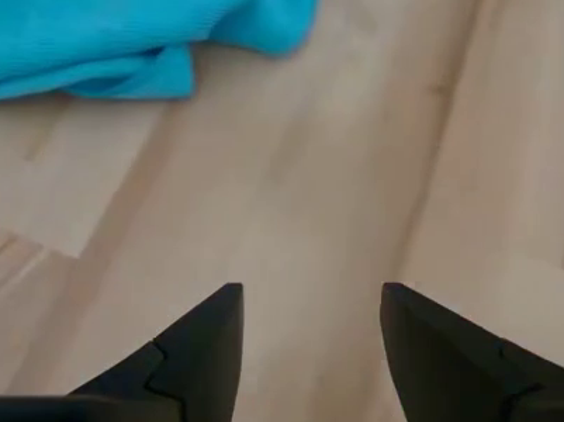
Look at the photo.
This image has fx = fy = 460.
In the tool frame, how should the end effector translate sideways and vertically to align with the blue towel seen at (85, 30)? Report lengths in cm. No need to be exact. 10 cm to the left / 7 cm up.
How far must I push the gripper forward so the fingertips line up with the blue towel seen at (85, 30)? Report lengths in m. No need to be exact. 0.14 m.
